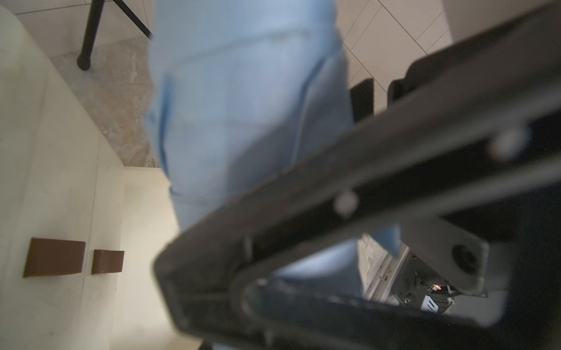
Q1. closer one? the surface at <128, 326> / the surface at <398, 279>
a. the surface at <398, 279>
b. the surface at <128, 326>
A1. b

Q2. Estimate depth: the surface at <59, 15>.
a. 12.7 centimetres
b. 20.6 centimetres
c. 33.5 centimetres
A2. c

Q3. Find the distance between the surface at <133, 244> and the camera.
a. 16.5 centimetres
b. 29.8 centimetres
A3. b

